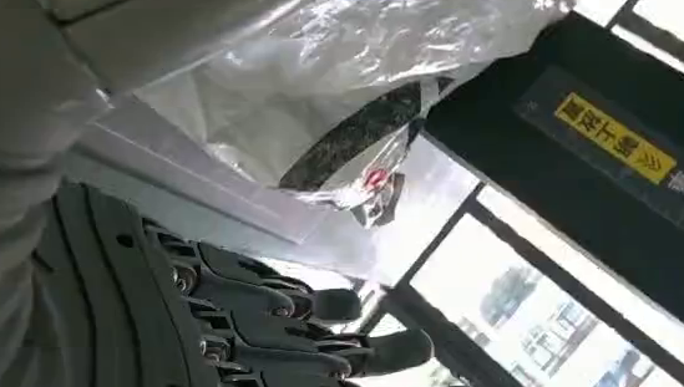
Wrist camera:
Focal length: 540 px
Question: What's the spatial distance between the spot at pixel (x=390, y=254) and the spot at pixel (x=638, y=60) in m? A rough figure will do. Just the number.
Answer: 0.46

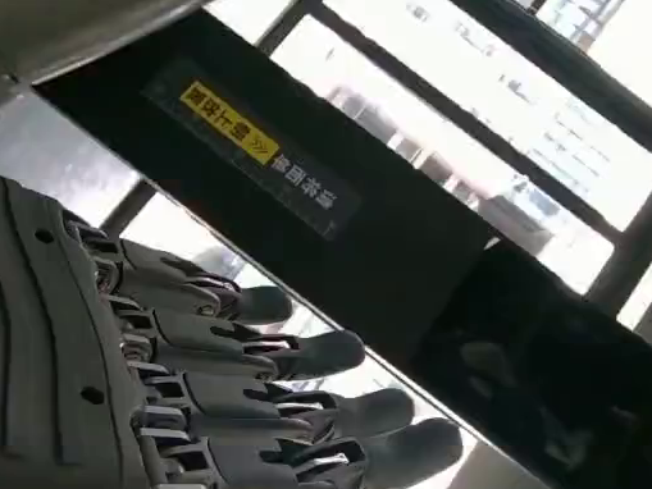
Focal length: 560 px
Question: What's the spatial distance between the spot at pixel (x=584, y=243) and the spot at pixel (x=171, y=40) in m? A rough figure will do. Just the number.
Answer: 2.54

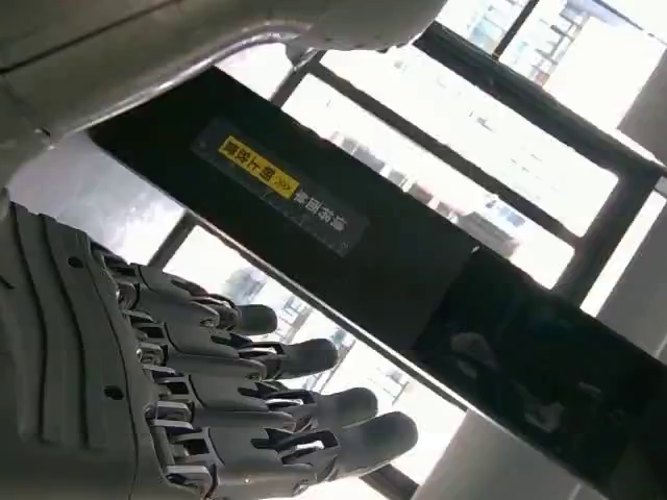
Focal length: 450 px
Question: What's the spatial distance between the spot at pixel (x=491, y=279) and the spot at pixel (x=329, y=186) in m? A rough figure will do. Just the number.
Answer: 0.20

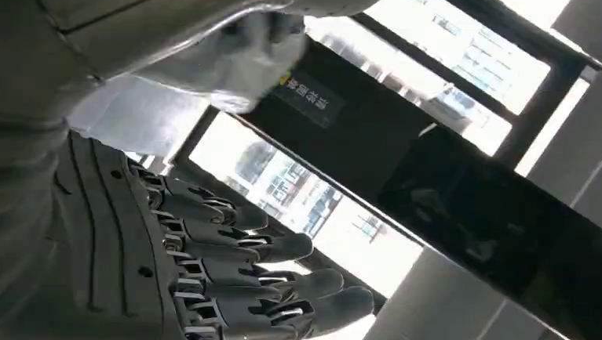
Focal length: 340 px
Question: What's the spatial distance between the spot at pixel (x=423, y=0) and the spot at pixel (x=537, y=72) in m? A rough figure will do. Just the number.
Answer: 0.99

